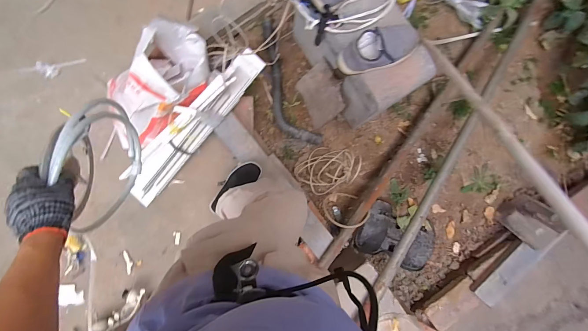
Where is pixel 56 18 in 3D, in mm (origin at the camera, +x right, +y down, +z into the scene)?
(-895, -553, 1136)

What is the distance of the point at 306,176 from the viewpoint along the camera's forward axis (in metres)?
1.222

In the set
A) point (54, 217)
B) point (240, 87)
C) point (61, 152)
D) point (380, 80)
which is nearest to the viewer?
point (54, 217)

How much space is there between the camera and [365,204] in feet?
3.756

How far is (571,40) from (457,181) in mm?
677

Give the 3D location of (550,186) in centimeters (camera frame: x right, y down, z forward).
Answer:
(26.5, 2.2, 31.1)

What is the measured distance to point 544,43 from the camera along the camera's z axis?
117.7cm

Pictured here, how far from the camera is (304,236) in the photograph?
3.648ft

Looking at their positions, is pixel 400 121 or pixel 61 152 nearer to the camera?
pixel 61 152

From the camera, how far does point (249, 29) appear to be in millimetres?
1172

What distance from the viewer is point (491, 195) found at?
1.290m

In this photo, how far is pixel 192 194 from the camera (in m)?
1.188

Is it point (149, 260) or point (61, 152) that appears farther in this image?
point (149, 260)

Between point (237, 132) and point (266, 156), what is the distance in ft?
0.463

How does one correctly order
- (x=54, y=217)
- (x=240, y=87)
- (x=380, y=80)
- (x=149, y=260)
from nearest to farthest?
(x=54, y=217), (x=380, y=80), (x=240, y=87), (x=149, y=260)

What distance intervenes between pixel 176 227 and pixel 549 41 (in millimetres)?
1612

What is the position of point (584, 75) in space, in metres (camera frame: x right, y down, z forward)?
(1.019, -0.317, 1.057)

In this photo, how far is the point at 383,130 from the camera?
1243mm

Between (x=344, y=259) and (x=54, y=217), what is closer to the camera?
(x=54, y=217)

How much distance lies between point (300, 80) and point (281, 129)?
211 mm

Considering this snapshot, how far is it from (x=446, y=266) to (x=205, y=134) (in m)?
1.118

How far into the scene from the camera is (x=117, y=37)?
3.909ft

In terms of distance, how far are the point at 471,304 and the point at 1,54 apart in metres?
2.024
